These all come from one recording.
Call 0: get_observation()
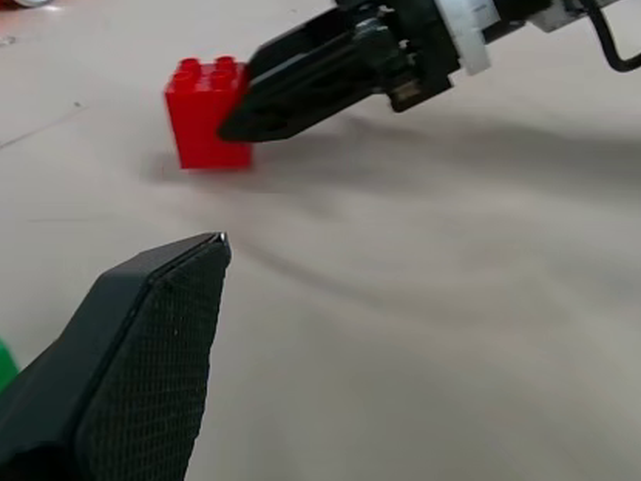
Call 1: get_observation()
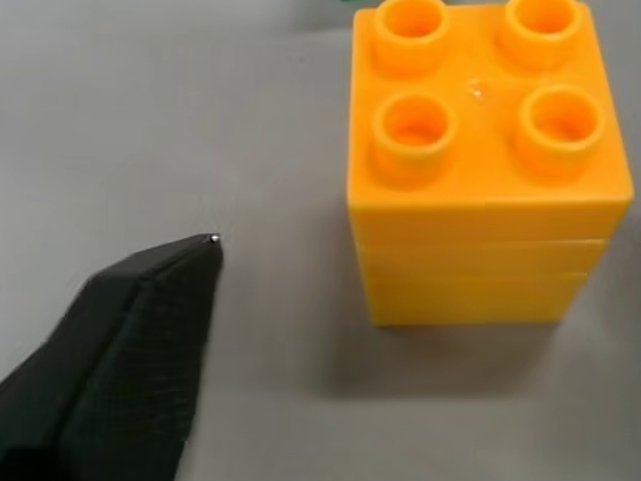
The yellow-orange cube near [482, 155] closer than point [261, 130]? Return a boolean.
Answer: true
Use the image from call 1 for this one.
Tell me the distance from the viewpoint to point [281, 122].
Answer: approx. 11.3 cm
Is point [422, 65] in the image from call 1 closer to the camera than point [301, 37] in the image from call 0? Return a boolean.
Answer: true
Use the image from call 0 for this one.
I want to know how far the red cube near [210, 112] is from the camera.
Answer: approx. 26.4 cm
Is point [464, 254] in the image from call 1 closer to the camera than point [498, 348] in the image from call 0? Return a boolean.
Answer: true
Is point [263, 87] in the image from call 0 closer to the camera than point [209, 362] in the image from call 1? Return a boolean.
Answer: false
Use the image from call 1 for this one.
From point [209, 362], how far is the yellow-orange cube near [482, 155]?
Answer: approx. 5.2 cm
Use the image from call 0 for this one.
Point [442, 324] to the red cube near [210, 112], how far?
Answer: approx. 13.7 cm
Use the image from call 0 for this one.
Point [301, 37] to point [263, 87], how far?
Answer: approx. 3.0 cm
